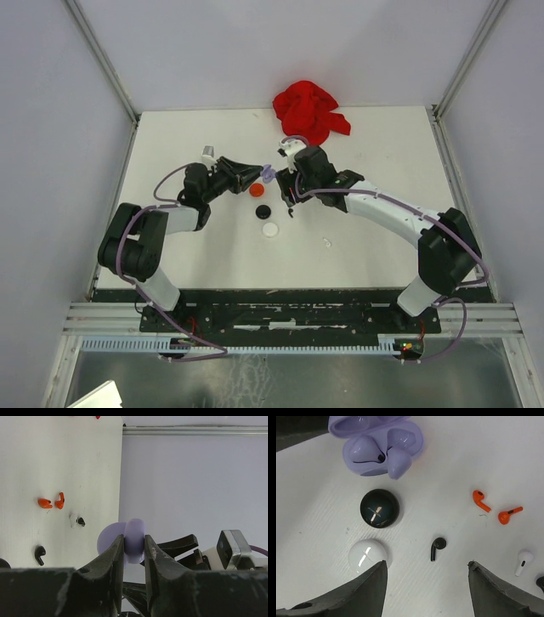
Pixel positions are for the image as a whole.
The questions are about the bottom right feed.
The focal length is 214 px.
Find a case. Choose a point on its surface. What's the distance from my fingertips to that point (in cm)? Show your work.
Where the fingertips would meet: pixel (427, 565), depth ~ 14.9 cm
Case: pixel (376, 438), depth ~ 11.9 cm
Forward = object depth - fingertip depth = 11.9 - 14.9 = -3.0 cm
Right of the fingertips ~ -2.8 cm
Down from the fingertips ~ -7.5 cm
Distance = sqrt(forward**2 + right**2 + down**2) = sqrt((-3.0)**2 + (-2.8)**2 + (-7.5)**2) = 8.5 cm
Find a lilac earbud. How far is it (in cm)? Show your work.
Location: (399, 462)
Opposite edges: (398, 478), (400, 449)
Apparent size = sqrt((400 - 398)**2 + (478 - 449)**2) = 29 px
Physical size ~ 1.5 cm
Distance from the camera = focal length * physical size / apparent size = 214 * 1.5 / 29 = 11.1 cm
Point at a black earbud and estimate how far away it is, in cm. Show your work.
Location: (441, 543)
Opposite edges: (430, 555), (443, 538)
Apparent size = sqrt((443 - 430)**2 + (555 - 538)**2) = 21 px
Physical size ~ 2.7 cm
Distance from the camera = focal length * physical size / apparent size = 214 * 2.7 / 21 = 27.5 cm
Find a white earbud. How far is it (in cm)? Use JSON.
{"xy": [522, 562], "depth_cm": 25.8}
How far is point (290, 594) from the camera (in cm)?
29.6
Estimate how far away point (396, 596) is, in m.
0.284
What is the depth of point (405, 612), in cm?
28.5
